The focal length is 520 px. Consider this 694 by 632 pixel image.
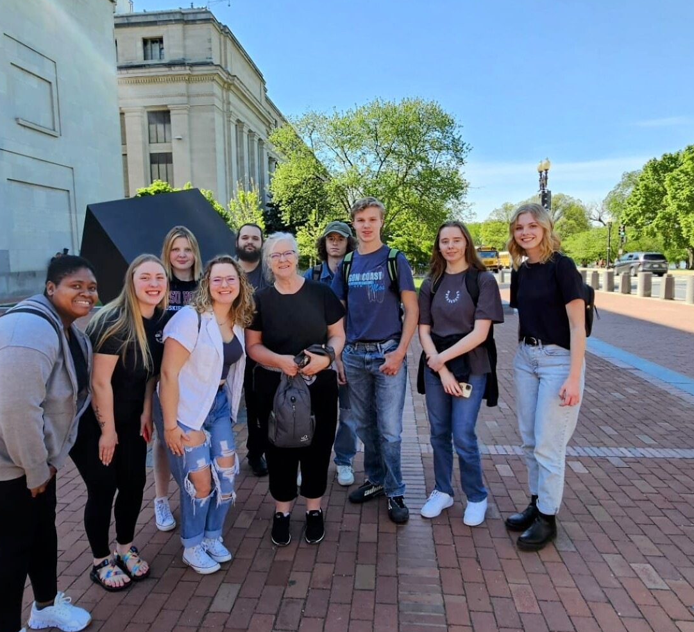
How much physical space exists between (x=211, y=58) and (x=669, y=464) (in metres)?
48.2

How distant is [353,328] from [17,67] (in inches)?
904

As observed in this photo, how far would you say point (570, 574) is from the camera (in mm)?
2978

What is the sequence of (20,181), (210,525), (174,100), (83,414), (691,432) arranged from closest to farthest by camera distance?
(83,414) → (210,525) → (691,432) → (20,181) → (174,100)

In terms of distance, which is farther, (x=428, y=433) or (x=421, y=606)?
(x=428, y=433)

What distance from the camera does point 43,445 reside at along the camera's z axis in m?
2.06

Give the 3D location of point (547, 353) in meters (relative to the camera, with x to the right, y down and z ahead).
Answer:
(1.22, 0.23, 3.17)

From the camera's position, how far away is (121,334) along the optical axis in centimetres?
263

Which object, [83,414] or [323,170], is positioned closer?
[83,414]

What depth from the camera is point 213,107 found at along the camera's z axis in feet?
146

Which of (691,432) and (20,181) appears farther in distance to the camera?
(20,181)

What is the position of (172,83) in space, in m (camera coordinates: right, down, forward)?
(-14.97, -19.91, 44.27)

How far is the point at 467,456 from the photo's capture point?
349cm

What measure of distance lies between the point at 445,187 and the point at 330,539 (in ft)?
93.7

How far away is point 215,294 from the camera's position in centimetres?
288

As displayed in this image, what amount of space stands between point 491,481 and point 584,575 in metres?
1.32

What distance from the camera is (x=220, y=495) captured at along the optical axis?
3.01m

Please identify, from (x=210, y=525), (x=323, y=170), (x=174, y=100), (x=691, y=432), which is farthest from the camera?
(x=174, y=100)

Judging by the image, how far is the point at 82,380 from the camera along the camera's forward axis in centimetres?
244

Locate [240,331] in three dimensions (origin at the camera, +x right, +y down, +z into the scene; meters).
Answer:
(-0.64, 0.09, 3.09)

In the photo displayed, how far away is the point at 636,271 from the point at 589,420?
38018mm

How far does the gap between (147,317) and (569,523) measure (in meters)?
3.09

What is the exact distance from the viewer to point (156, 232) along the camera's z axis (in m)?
5.33
